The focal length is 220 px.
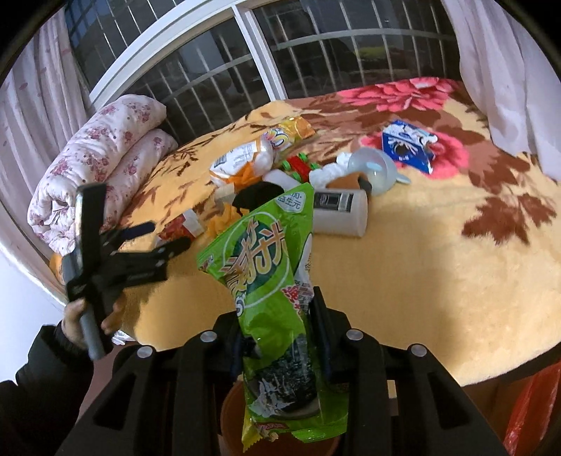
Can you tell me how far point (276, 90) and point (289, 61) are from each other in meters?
0.16

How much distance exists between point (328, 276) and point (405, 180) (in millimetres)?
182

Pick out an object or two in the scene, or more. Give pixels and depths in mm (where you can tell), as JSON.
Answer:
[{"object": "orange bin", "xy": [280, 438]}, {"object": "green bag", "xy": [270, 280], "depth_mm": 93}]

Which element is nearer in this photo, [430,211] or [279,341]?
[279,341]

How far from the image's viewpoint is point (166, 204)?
16.85 inches

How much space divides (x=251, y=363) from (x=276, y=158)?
1.133ft

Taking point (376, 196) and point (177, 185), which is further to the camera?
point (177, 185)

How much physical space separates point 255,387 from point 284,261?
0.06 meters

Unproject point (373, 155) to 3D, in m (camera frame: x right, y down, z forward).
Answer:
(0.110, -0.106, 0.229)

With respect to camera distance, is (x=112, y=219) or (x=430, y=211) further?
(x=112, y=219)

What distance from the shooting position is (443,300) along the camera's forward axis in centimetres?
12.8

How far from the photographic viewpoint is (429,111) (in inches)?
13.80

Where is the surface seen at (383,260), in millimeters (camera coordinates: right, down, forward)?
(89, 16, 175)

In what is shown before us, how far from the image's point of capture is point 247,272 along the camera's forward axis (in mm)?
99

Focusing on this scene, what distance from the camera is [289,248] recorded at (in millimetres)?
104

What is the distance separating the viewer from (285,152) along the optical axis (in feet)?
1.21

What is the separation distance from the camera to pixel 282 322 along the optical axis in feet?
0.28

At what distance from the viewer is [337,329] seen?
8.2 cm
